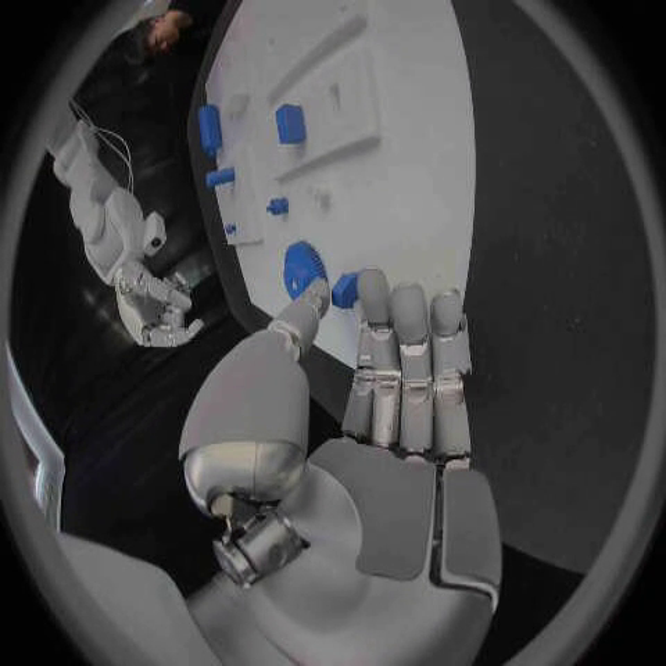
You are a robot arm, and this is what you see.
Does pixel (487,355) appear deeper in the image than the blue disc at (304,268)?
no
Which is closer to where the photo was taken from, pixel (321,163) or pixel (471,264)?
pixel (471,264)
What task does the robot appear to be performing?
Handling small parts on a table
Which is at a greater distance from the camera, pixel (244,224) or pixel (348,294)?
pixel (244,224)
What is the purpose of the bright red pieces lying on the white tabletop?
The bright pieces are blue, not red.
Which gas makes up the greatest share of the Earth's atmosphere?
Nitrogen
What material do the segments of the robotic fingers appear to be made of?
Metal, with grey covers
